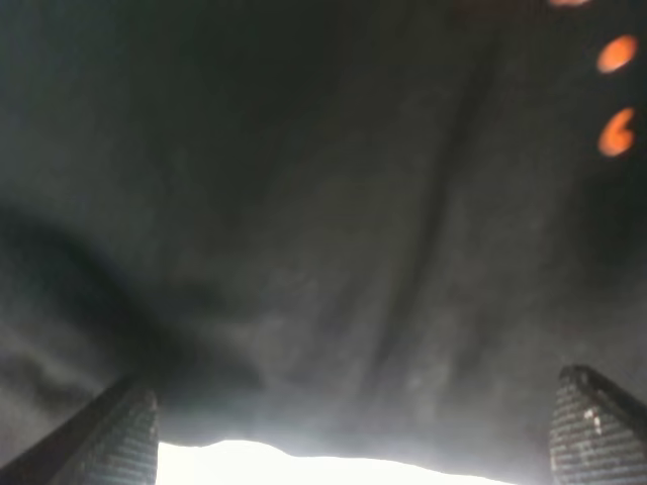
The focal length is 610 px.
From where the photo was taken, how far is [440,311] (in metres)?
0.15

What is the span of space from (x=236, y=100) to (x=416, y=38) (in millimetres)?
40

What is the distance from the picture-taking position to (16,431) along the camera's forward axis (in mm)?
170

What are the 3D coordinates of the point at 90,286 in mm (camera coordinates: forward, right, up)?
(153, -57, -12)

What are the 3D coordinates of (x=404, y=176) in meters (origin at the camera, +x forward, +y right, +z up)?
(0.139, 0.019, 0.014)

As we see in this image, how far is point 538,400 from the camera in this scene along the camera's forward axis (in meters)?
0.16

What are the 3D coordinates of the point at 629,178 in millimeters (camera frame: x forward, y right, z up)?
(136, 67, 13)

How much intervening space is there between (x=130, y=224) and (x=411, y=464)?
9.8 cm

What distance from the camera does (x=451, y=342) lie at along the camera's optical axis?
0.505 feet

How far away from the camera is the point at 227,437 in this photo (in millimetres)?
169

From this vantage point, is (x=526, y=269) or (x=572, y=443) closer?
(x=572, y=443)

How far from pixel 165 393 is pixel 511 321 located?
9.1 cm

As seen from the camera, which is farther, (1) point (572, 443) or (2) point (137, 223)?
(2) point (137, 223)

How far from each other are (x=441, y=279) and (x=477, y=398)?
36 mm

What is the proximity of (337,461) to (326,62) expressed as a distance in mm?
107

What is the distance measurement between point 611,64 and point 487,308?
6.0cm

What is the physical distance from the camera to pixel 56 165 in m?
0.14

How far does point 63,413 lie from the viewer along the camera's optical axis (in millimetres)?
163

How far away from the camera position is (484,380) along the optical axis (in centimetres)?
15.8

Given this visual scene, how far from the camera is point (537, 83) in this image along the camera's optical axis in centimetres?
12.9
